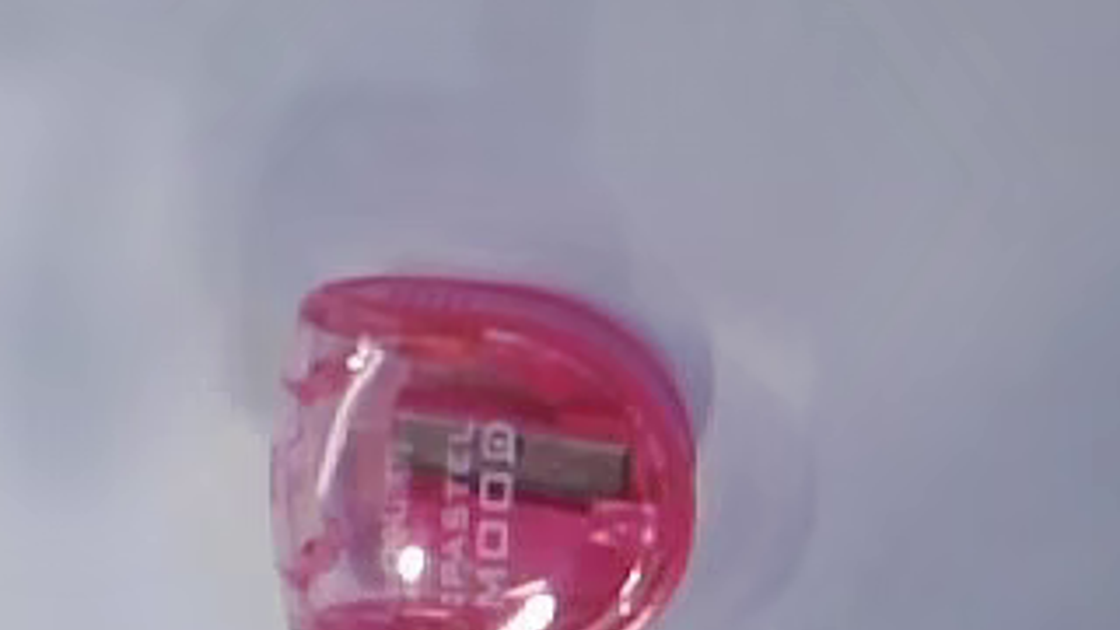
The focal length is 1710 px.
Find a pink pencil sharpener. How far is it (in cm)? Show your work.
Position in the image: (481, 484)
Edge pixels: (274, 479), (694, 479)
Span in the image = 694 - 274 = 420 px
True span: about 4.0 cm
Distance = focal length * true span / span in the image = 1710 * 4.0 / 420 = 16.3 cm
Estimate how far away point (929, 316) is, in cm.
16.6
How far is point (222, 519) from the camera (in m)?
0.185
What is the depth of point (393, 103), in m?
0.169
